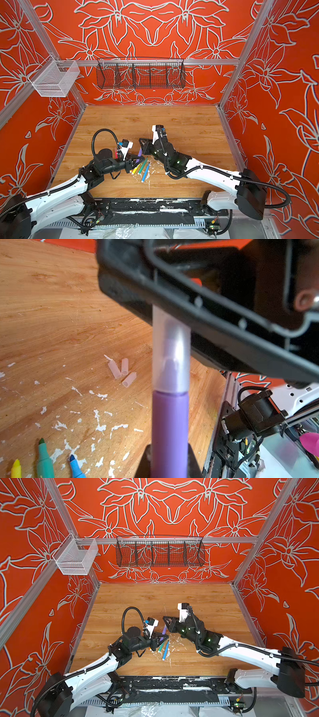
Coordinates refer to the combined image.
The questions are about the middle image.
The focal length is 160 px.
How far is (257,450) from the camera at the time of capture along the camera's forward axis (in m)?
0.44

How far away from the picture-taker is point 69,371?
0.29m

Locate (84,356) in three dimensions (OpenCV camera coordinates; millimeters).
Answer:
(-151, -3, 327)

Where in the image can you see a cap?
[170,353]

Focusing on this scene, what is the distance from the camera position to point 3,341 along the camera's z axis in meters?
0.26

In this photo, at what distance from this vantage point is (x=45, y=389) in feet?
0.81

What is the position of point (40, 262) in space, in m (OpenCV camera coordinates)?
(-0.313, -0.238, 0.435)

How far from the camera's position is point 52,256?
1.583 ft

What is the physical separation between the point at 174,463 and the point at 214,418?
424 millimetres

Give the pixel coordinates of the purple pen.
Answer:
(170, 421)

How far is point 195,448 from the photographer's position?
1.107ft

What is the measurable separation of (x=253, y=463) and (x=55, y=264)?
0.75 m

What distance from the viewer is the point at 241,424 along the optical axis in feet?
1.28

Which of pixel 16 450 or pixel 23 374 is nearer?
pixel 16 450

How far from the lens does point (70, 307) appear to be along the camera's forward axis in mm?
392

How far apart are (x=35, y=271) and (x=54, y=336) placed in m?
0.20

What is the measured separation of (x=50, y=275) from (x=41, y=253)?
94 mm

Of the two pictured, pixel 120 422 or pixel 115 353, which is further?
pixel 115 353

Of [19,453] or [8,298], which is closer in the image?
[19,453]
